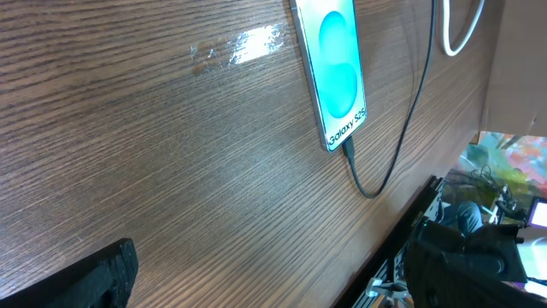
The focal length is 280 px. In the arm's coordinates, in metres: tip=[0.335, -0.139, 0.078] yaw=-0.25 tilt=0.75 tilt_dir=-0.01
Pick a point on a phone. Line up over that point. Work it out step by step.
Phone: pixel (323, 16)
Spot straight below the gripper: (163, 177)
Offset right in the picture ≈ 0.136 m
Offset up in the picture ≈ 0.102 m
Picture right, in the arm's axes = (cos(yaw), sin(yaw)) = (cos(-0.25), sin(-0.25)) = (0.969, -0.247)
Picture up, in the arm's axes = (-sin(yaw), cos(yaw)) = (0.247, 0.969)
Move = offset right × picture right + offset up × picture up = 0.136 × (0.969, -0.247) + 0.102 × (0.247, 0.969) = (0.157, 0.065) m
Goal = tip + move = (0.335, -0.139) + (0.157, 0.065) = (0.492, -0.074) m
Distance to move = √(0.157² + 0.065²) = 0.170 m
Lined up to begin with (within 0.02 m)? 0.170 ≥ 0.02, so no
